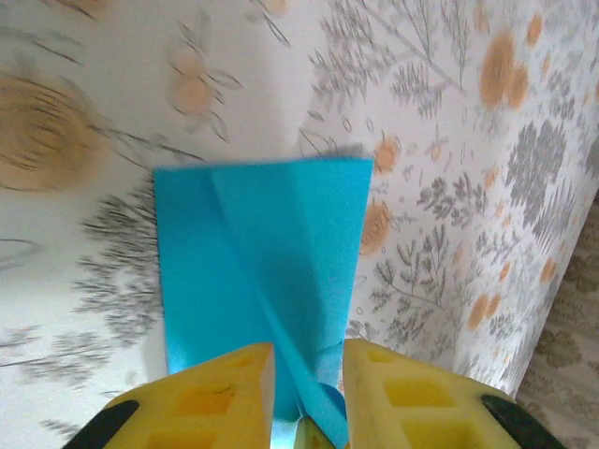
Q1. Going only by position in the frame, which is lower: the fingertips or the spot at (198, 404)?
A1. The spot at (198, 404)

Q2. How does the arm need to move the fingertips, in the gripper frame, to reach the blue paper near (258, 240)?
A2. Left 1.9cm / up 0.5cm / forward 5.5cm

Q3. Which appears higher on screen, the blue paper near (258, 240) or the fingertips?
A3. The blue paper near (258, 240)

